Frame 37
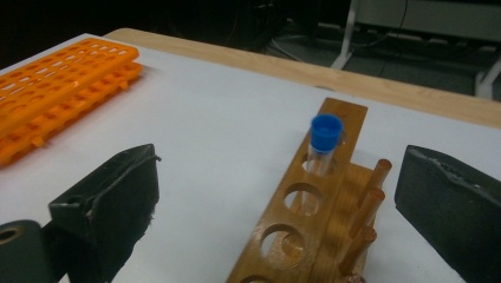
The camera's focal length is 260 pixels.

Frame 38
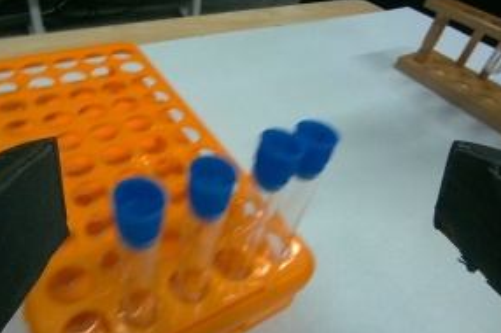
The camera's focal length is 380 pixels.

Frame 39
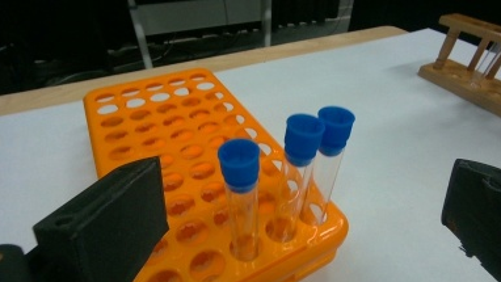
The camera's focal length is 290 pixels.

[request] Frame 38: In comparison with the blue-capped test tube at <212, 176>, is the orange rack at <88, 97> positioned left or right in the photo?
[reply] left
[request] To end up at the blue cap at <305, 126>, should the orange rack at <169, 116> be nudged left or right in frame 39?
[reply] right
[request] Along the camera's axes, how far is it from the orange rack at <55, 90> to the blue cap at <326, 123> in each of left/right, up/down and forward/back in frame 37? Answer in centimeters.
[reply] right by 29.6 centimeters / down by 5.8 centimeters / back by 19.6 centimeters
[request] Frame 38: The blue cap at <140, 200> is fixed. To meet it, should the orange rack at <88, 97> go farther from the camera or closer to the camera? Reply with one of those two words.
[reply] closer
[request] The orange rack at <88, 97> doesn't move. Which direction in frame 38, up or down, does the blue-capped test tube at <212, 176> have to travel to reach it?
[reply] up
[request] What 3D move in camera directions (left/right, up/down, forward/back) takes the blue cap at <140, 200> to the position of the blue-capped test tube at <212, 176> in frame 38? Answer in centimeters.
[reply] right by 2.1 centimeters / up by 0.6 centimeters / forward by 1.1 centimeters
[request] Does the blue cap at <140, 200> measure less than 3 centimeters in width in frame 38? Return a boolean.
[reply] true
